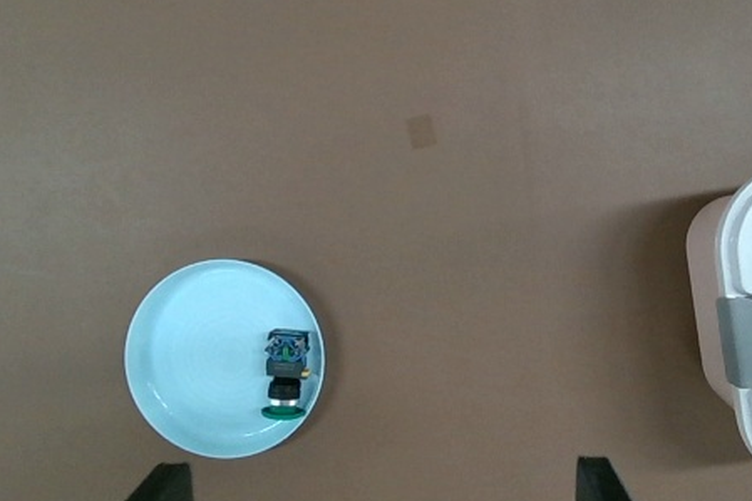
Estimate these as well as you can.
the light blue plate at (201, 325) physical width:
182 millimeters
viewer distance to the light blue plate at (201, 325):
607 millimeters
